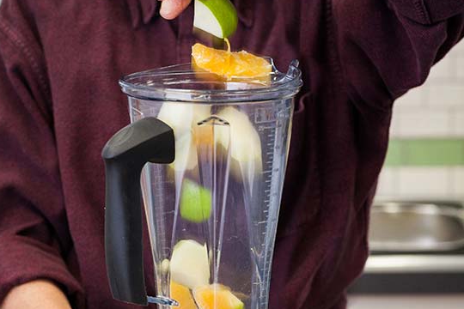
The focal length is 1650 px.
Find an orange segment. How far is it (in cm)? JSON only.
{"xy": [230, 63], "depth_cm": 143.8}
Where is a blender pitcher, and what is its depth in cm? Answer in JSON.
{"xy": [200, 228], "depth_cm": 147.2}
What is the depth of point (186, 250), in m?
1.46
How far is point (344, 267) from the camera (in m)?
1.83
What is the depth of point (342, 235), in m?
1.77
